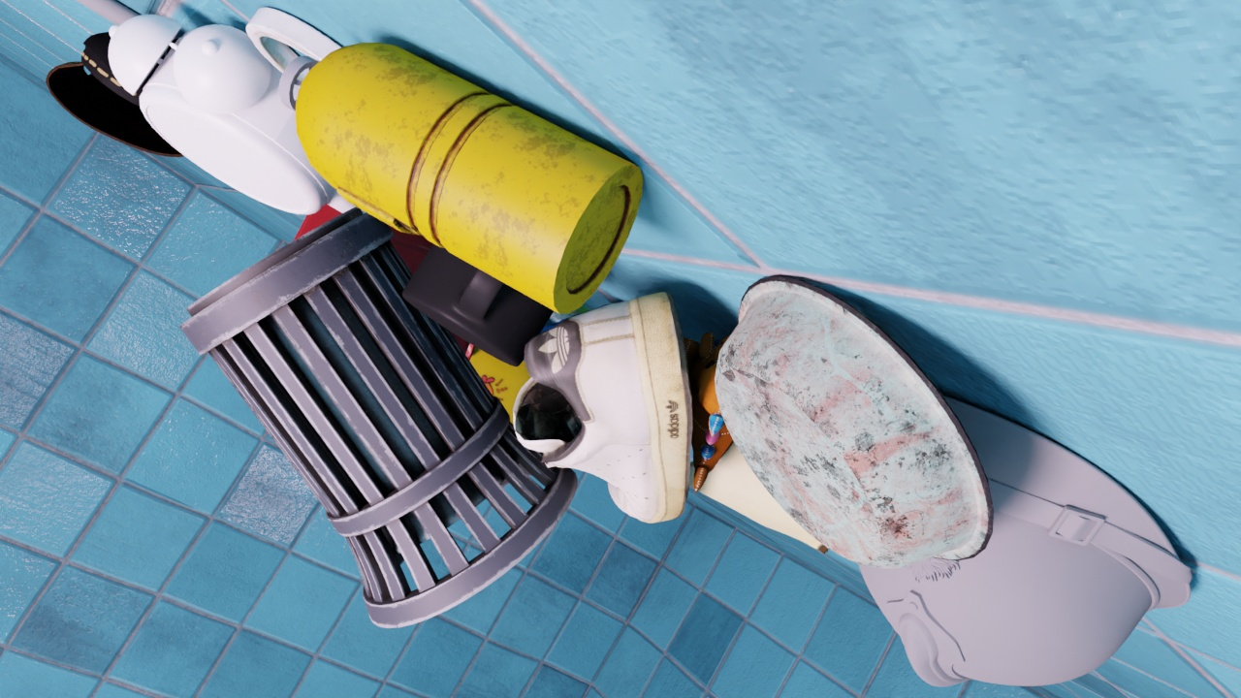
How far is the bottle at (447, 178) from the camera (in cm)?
38.8
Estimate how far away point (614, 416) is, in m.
0.514
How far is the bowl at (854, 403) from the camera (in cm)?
41.1
